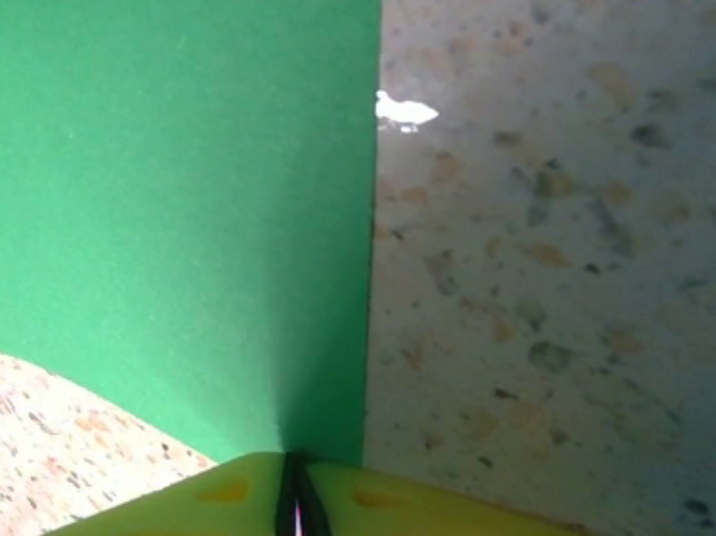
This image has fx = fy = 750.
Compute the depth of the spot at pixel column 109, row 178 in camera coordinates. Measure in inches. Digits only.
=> 3.1
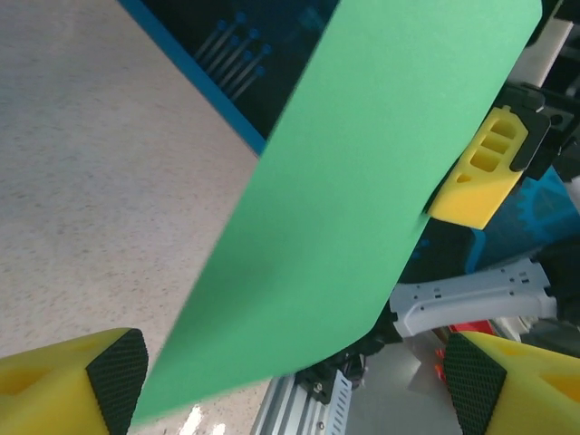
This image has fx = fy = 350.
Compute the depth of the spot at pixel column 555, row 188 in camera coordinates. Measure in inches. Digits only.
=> 26.3
